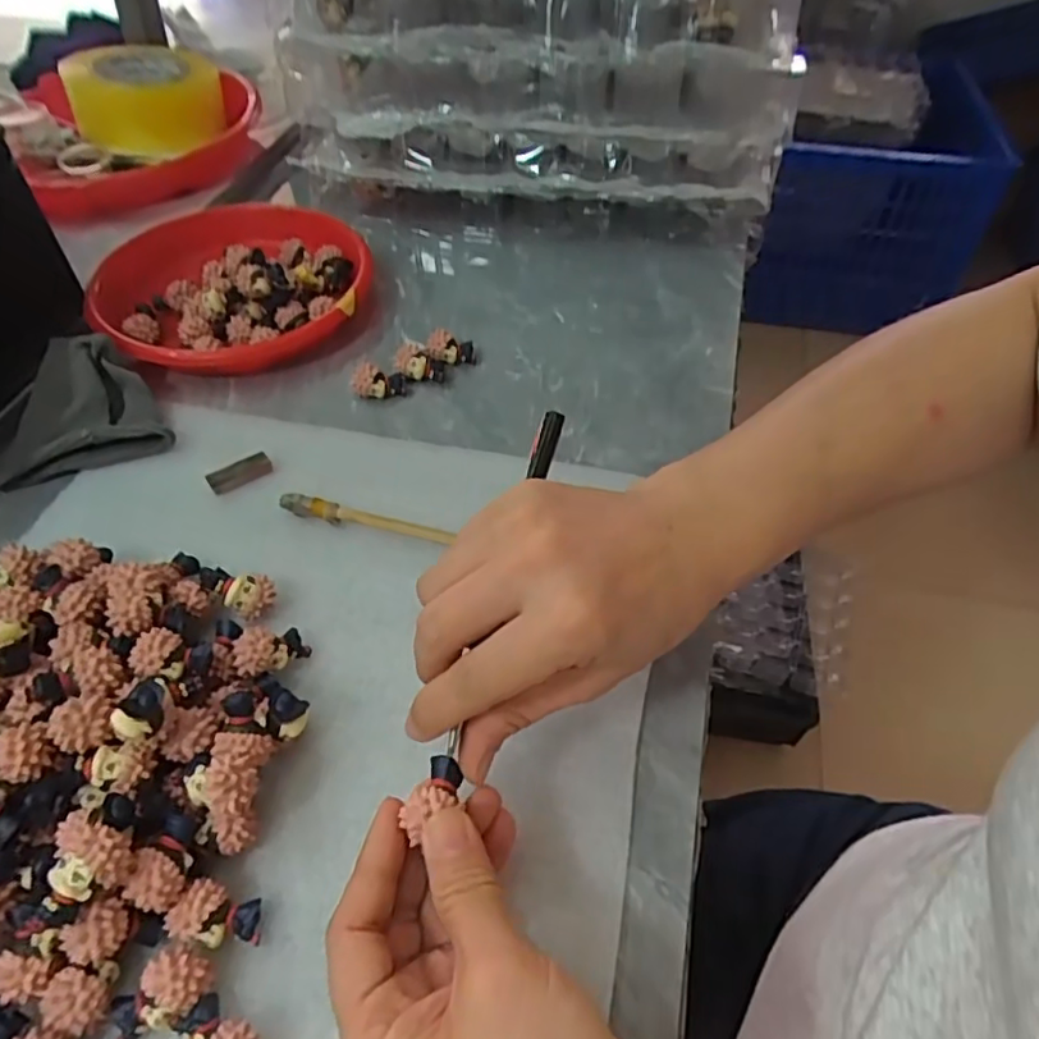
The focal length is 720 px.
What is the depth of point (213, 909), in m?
0.237
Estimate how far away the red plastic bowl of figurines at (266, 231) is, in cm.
48.7
